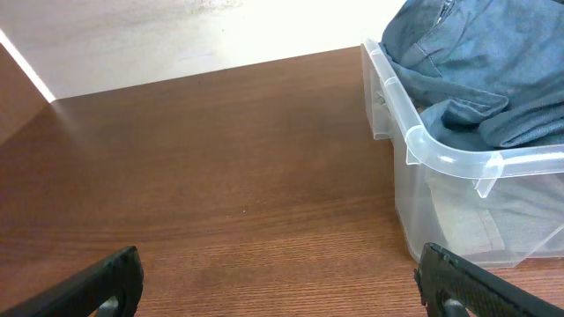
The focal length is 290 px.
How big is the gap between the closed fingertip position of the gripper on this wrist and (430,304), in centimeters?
4.9

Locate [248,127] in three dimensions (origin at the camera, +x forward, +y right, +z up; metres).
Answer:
(0.429, -0.053, 0.048)

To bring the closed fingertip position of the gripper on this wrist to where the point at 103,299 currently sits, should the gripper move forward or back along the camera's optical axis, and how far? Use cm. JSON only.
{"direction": "back", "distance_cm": 2.0}

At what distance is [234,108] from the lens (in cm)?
47.7

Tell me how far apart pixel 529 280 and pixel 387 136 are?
0.633ft

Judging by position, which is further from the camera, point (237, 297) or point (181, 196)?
point (181, 196)

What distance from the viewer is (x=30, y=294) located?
0.278 metres

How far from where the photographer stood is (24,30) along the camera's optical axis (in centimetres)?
56.5

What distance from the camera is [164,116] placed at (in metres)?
0.500

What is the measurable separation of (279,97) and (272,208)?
233 millimetres

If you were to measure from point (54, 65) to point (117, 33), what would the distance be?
18.0 centimetres

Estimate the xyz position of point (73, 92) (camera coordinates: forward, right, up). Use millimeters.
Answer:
(655, -486, 156)

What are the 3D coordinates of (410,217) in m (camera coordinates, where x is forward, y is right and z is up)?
(0.219, 0.097, -0.045)

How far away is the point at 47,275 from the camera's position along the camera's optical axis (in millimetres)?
291

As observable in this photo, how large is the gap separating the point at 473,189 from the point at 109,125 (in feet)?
1.826

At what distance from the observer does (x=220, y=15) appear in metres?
0.544

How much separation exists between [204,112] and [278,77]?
151mm

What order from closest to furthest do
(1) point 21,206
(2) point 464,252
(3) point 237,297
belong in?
(2) point 464,252, (3) point 237,297, (1) point 21,206

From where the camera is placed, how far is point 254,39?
1.881 feet

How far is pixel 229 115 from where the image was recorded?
463mm

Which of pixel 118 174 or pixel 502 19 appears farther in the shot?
pixel 118 174

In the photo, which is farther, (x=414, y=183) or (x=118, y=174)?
(x=118, y=174)

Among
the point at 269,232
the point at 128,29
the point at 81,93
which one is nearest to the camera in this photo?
the point at 269,232

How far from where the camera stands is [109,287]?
78 mm

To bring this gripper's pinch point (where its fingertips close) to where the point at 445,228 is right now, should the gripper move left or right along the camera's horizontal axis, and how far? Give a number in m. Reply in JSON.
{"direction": "right", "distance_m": 0.109}

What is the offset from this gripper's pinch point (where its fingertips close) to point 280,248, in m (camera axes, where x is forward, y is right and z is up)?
(0.172, -0.002, -0.050)
